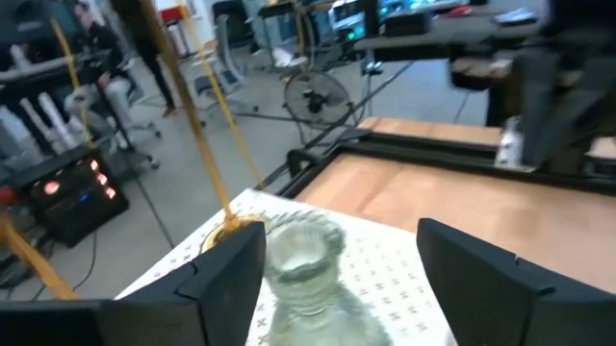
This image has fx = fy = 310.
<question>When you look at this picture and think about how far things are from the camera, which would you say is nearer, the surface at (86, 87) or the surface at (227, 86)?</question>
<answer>surface at (86, 87)</answer>
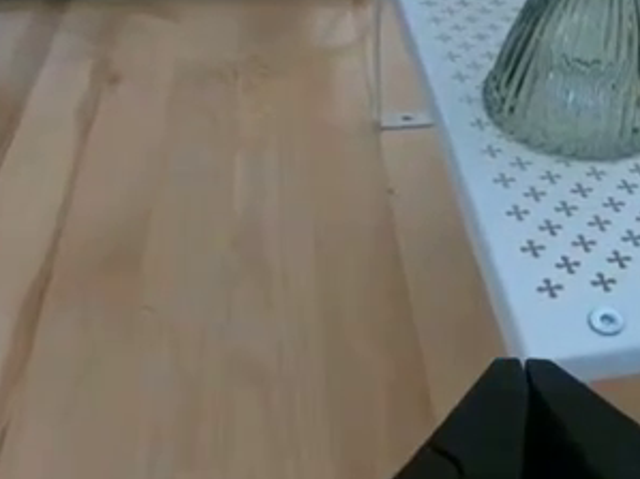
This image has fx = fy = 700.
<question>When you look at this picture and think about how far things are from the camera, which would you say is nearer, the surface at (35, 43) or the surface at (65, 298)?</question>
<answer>surface at (65, 298)</answer>
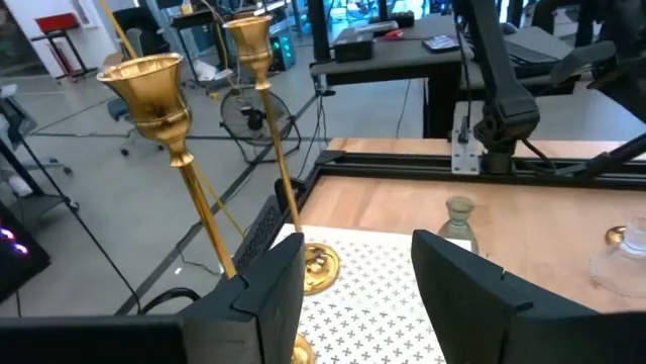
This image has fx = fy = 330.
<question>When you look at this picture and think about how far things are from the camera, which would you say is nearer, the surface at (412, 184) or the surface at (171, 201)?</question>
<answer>surface at (412, 184)</answer>
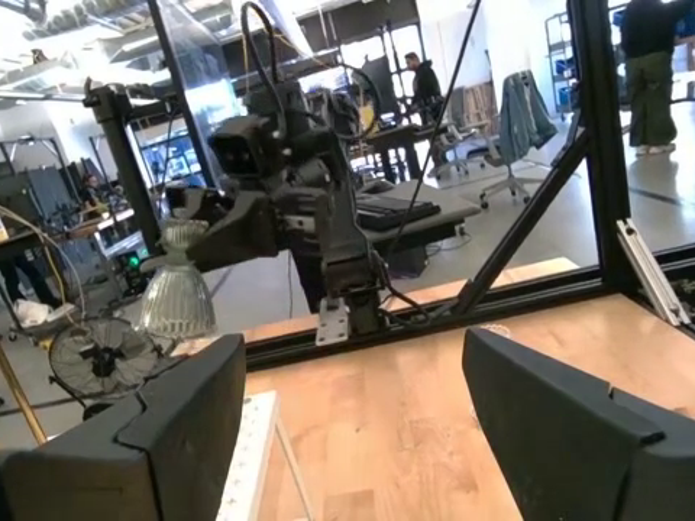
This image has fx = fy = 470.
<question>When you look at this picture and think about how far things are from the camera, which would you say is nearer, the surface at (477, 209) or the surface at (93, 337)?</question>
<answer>surface at (477, 209)</answer>
